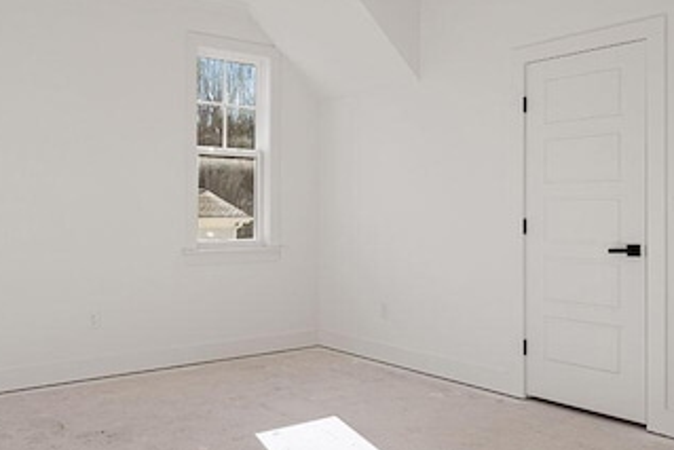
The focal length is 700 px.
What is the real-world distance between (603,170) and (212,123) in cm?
287

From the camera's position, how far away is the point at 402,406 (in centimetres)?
416

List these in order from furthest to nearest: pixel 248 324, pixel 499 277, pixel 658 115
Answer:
pixel 248 324 > pixel 499 277 > pixel 658 115

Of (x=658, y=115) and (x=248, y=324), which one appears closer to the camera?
(x=658, y=115)

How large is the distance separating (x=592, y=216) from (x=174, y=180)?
2852mm

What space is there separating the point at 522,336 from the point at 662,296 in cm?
91

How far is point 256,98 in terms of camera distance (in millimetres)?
5757

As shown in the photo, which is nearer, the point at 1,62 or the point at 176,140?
the point at 1,62

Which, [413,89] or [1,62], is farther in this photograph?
[413,89]

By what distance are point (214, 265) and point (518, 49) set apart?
8.62 ft

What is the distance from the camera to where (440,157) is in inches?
198

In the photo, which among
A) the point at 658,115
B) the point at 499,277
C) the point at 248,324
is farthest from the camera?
the point at 248,324

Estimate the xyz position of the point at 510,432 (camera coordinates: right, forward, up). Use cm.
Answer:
(91, 374, -111)

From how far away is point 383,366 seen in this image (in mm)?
5266

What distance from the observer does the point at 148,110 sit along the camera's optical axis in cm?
499

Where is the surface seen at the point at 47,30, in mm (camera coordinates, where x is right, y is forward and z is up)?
(-1908, 4516, 1272)

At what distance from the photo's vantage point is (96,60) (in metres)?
4.73

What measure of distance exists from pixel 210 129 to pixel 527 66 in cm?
238

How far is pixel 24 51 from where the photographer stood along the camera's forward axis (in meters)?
4.41

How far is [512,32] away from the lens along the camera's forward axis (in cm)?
458

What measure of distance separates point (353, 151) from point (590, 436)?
9.44 ft

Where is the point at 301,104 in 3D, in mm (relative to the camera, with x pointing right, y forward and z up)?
(-318, 5918, 998)

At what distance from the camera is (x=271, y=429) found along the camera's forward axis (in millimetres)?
3665
